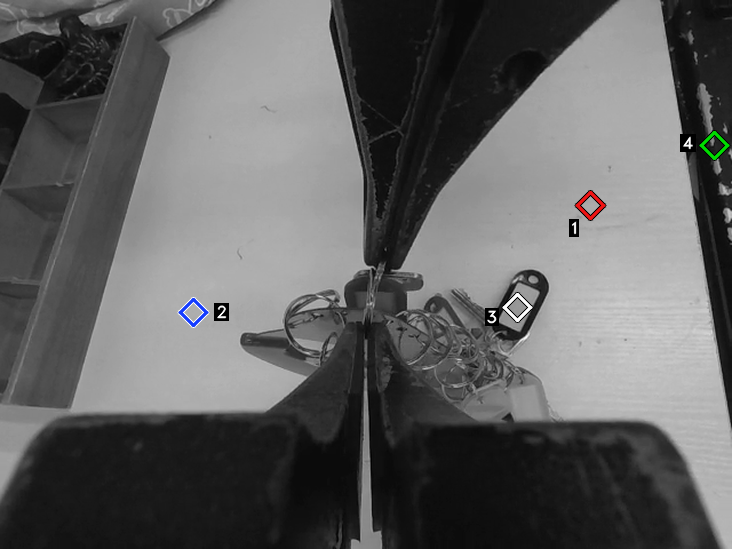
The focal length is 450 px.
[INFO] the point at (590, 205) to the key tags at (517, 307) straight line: 8.3 centimetres.
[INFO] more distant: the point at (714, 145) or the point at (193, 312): The point at (193, 312).
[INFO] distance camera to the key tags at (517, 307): 26.7 centimetres.
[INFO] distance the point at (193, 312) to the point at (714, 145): 36.7 centimetres.
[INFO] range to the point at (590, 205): 28.2 centimetres.
